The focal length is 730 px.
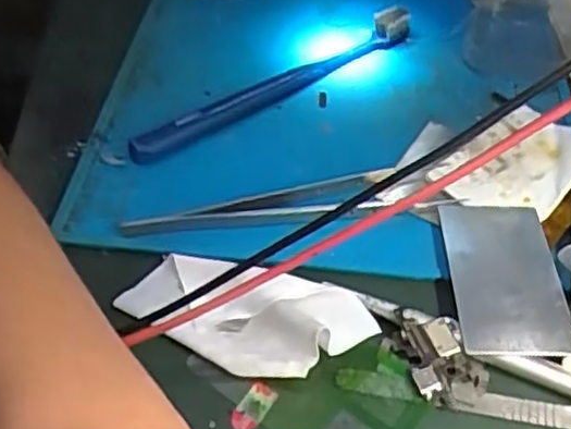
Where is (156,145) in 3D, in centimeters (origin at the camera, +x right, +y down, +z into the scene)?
(-6.2, -3.3, 35.0)

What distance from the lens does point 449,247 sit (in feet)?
1.07

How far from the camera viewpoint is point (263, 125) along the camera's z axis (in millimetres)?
374

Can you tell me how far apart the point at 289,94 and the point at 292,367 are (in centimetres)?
16.6

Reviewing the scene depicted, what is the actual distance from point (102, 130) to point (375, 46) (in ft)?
0.52

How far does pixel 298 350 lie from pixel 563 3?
29.1 cm

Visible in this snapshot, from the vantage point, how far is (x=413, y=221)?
0.34 m

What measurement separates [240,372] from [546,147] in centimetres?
18.8

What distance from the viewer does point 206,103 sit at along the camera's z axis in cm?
37.3

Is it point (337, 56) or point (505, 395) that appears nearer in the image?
point (505, 395)

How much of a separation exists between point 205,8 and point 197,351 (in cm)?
22.8

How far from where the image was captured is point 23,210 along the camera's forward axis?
267 mm

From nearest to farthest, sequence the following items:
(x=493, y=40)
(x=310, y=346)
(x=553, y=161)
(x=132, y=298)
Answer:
(x=310, y=346) → (x=132, y=298) → (x=553, y=161) → (x=493, y=40)

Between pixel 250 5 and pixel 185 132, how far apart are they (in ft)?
0.37

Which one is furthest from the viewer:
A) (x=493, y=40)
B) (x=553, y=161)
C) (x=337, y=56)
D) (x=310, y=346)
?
(x=493, y=40)

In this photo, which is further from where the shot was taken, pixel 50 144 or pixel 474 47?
pixel 474 47

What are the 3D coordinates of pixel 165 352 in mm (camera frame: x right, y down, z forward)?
(-46, 53, 286)

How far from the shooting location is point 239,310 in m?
0.29

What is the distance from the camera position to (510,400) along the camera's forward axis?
275mm

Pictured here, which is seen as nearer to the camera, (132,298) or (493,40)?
(132,298)

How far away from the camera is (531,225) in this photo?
32.5 centimetres

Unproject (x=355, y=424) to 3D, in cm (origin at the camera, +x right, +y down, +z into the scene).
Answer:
(2.5, 7.6, 26.6)

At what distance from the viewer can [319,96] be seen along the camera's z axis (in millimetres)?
383
